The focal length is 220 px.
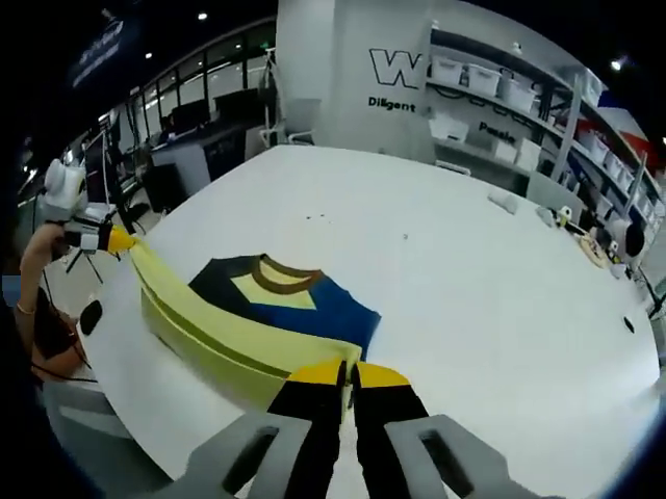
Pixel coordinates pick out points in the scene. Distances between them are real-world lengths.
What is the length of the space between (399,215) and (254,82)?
11.707 ft

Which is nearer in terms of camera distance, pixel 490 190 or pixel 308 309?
pixel 308 309

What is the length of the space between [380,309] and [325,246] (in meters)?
0.173

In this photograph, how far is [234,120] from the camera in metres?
2.169

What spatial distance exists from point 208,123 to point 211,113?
82.8 cm

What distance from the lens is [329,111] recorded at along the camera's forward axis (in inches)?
83.92

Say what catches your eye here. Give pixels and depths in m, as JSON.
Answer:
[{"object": "shirt", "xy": [281, 301], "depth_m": 0.333}]

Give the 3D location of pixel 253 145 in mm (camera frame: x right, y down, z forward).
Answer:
(-1021, -1283, 2047)

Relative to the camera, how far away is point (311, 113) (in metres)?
1.759

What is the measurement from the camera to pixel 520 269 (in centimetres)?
41.3

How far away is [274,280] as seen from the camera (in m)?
0.363

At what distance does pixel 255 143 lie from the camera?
2.065 metres

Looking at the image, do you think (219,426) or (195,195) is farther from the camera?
(195,195)

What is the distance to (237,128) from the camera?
179.7 cm

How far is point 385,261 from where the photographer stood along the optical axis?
0.414 metres

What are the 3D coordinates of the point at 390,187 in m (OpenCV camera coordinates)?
(0.142, -0.227, 0.650)

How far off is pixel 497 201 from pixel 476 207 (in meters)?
0.159

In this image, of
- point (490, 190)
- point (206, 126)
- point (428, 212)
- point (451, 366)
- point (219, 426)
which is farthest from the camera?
point (206, 126)
